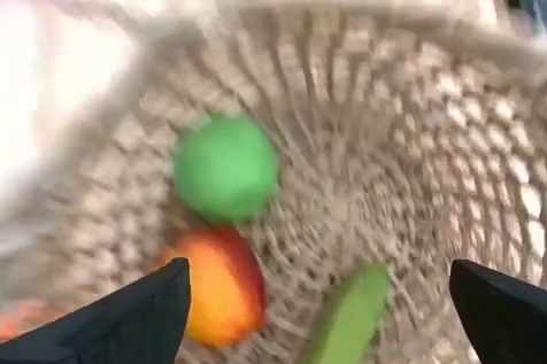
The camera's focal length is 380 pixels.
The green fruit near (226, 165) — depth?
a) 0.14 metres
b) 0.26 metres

b

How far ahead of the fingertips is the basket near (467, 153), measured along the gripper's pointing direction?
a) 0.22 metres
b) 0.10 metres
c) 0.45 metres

a

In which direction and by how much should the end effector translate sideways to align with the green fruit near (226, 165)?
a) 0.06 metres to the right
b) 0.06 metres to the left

b

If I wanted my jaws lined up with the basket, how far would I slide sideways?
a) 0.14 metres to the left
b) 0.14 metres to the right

b

